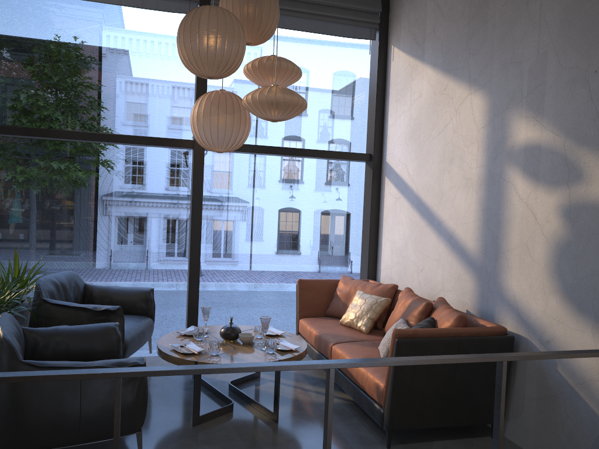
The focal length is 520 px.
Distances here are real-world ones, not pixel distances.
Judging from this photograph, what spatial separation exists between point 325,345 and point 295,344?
45 centimetres

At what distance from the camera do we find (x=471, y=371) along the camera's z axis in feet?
10.5

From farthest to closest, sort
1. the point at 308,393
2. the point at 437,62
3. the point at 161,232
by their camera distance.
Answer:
the point at 161,232
the point at 437,62
the point at 308,393

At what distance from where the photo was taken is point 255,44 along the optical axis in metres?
4.00

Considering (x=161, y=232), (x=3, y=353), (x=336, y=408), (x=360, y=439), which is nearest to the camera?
(x=3, y=353)

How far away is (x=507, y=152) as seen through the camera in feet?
11.4

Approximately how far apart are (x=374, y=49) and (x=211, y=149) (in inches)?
94.7

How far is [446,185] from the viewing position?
4.18 meters

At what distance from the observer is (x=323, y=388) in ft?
13.6

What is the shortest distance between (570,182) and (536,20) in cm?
108

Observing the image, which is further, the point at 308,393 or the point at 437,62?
the point at 437,62

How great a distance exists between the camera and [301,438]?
3.24m

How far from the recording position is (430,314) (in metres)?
3.74

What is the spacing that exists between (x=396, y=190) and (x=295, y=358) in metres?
2.17

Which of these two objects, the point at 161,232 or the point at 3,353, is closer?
the point at 3,353

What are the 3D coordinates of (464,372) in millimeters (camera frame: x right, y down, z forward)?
(1009, 905, 3180)

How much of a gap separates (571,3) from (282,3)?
2.80m

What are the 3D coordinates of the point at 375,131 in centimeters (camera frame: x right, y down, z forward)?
(78, -96, 534)

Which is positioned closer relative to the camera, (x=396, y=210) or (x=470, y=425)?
(x=470, y=425)

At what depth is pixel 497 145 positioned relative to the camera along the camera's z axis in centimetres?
357

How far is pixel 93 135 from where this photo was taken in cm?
466

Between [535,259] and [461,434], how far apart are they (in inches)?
49.0

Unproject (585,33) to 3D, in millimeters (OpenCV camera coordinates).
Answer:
(1582, -1055, 2866)
